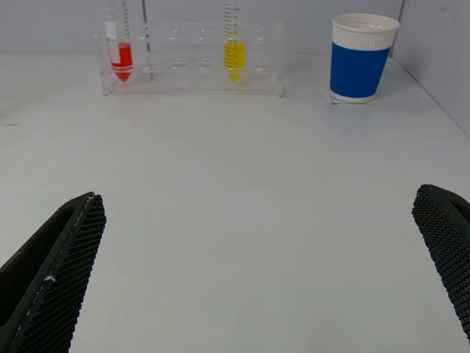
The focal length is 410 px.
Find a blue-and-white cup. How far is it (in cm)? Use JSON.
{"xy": [363, 32], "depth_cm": 45.8}
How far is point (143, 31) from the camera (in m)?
0.658
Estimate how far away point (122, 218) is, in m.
0.340
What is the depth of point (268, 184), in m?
0.381
